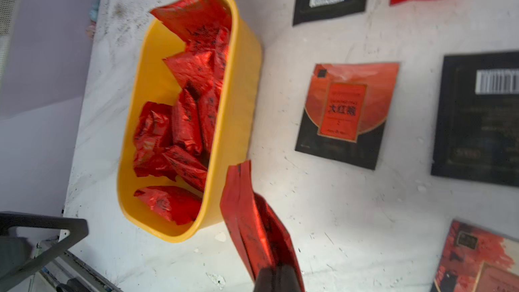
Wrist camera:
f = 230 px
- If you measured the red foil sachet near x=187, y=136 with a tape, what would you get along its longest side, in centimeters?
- 6.7 centimeters
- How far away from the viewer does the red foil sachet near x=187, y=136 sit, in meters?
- 0.263 meters
